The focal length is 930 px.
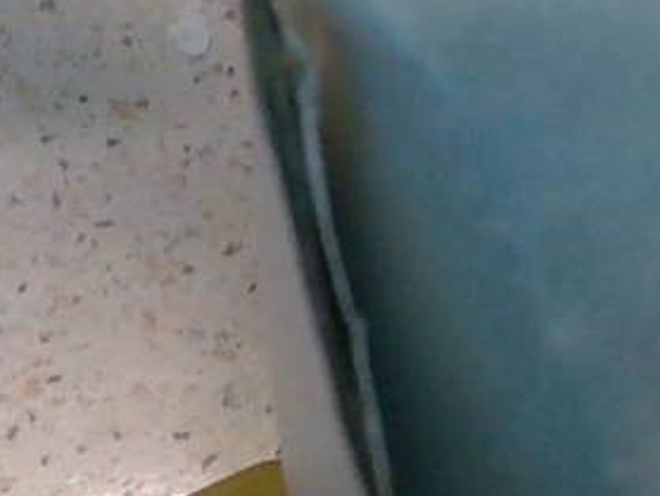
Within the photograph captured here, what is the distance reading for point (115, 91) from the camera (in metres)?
0.17

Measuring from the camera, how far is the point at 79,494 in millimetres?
179

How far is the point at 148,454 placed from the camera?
0.591 ft

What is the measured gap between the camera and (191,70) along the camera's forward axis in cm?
16.8

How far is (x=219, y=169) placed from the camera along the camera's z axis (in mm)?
173

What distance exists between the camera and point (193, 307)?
0.18 meters

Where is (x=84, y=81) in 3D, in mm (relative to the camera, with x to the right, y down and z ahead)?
(-44, -30, 164)

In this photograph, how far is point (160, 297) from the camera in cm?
17.5

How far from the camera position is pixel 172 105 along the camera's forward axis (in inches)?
6.64

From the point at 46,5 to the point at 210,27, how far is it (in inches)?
1.15

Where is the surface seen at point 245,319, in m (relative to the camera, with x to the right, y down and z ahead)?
(-0.016, 0.013, 0.180)

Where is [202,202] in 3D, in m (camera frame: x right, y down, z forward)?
(-0.024, -0.009, 0.173)

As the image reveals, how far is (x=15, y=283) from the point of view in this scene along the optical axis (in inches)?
6.63
